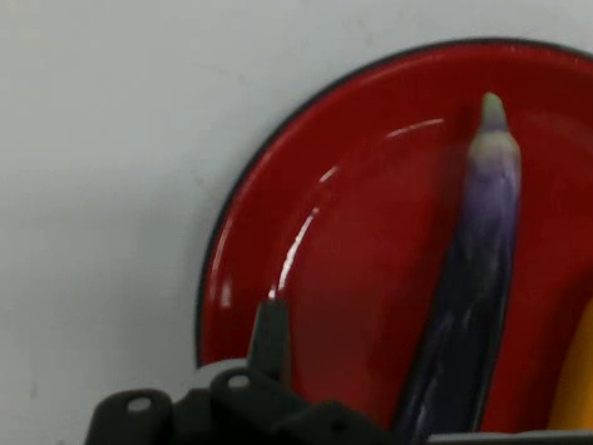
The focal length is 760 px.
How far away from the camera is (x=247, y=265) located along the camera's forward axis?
0.33 meters

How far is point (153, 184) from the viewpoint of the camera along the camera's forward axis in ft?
1.23

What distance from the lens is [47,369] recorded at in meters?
0.37

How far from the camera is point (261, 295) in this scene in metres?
0.34

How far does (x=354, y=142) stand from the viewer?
1.127 feet

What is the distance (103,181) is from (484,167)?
0.611 ft

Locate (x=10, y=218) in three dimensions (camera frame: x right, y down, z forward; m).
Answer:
(-0.142, -0.002, 0.387)

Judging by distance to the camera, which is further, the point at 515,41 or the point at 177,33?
the point at 177,33

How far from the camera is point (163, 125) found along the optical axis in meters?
0.38

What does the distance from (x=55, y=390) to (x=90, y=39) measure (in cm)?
17.5

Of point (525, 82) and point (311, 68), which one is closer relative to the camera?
point (525, 82)

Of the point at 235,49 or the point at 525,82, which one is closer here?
the point at 525,82

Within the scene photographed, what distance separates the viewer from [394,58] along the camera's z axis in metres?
0.33

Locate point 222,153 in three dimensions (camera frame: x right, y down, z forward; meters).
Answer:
(-0.036, -0.034, 0.371)

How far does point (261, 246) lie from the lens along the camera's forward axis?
13.28 inches

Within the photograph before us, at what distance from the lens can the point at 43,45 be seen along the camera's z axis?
1.306 feet

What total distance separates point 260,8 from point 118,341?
0.580 ft

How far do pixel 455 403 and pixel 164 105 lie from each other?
0.655ft

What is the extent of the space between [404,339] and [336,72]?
0.13 meters

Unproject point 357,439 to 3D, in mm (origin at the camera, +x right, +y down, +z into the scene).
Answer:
(9, 32, 110)

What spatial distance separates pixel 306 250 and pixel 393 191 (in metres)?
0.05
